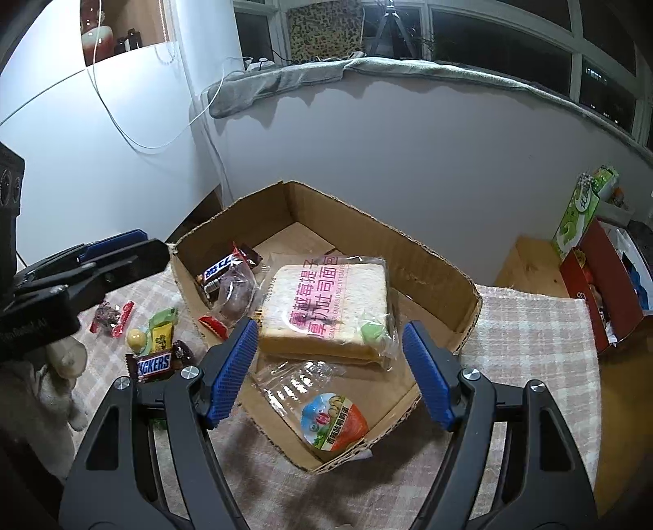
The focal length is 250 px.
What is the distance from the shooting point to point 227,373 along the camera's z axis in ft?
0.253

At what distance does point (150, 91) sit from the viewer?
1.326 feet

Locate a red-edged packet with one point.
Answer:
(112, 318)

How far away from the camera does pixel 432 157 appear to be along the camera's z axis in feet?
1.754

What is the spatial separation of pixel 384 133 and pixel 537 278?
0.546 meters

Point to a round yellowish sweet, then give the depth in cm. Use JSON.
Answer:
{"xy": [136, 337], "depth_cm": 20.9}

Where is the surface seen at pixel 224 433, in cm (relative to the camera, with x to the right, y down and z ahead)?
(-8.5, 14.4, 15.7)

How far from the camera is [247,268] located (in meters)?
0.223

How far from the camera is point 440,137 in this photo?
493 millimetres

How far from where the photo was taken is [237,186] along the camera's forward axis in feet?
2.493

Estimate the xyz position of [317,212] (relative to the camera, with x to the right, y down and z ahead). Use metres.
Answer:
(-0.011, -0.052, 0.283)

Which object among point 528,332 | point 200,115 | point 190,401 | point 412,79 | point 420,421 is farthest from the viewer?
point 200,115

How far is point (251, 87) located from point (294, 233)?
46.9 cm

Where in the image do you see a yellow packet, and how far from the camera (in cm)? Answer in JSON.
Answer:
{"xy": [161, 336], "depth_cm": 21.9}

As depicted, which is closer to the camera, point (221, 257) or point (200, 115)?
point (221, 257)

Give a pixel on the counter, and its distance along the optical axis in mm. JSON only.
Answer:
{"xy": [531, 347], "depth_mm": 170}

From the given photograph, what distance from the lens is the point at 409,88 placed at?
0.436m

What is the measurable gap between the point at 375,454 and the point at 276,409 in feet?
0.278

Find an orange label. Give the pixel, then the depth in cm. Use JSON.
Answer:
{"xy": [333, 422], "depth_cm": 12.9}

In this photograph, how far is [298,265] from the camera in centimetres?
21.6

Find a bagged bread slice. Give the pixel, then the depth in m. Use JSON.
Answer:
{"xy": [327, 306], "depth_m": 0.189}

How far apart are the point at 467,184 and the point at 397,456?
1.999 ft

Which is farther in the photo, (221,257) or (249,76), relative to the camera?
(249,76)
